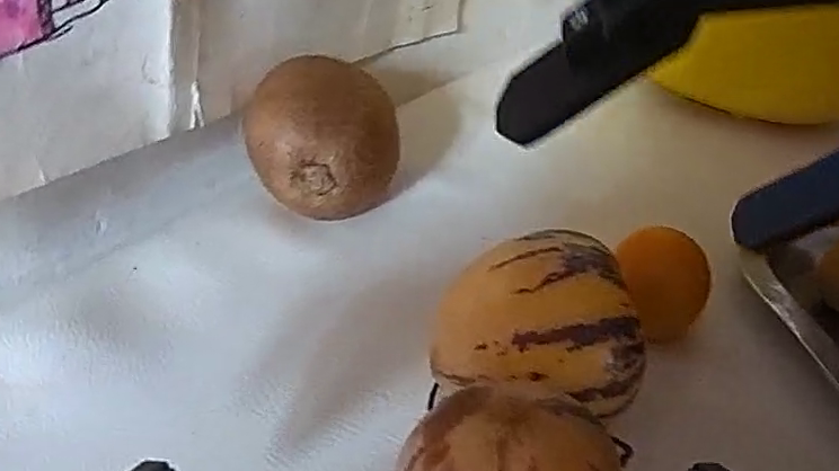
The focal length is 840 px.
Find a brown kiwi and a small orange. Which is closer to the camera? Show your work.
Brown kiwi: at (323, 142), depth ≈ 26.3 cm
Small orange: at (668, 278), depth ≈ 23.9 cm
Compare the depths: 23.9 < 26.3
Closer to the camera: small orange
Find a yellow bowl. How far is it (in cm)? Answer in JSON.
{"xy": [805, 65], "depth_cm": 35.8}
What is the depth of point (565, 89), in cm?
16.6
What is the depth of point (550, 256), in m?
0.197
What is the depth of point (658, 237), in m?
0.245
